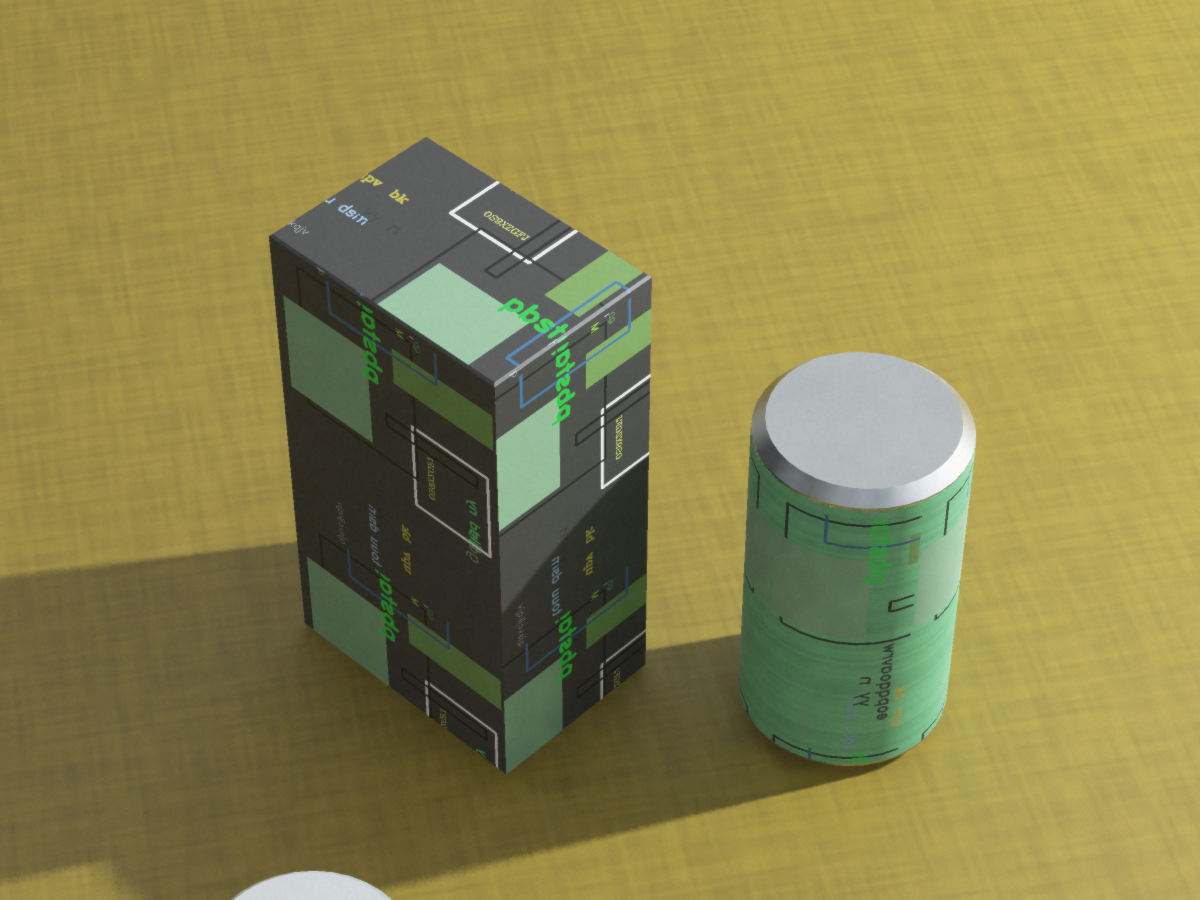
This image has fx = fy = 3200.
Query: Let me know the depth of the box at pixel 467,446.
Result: 91.1 cm
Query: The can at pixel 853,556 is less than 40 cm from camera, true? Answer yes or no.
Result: no
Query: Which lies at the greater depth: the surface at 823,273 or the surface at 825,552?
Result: the surface at 823,273
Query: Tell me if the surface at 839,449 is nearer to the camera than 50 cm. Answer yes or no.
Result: no
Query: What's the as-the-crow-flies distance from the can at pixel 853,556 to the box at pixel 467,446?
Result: 11.8 cm
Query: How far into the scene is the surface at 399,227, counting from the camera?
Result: 93.1 cm
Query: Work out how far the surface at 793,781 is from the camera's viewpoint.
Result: 99.8 cm
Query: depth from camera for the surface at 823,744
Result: 99.2 cm
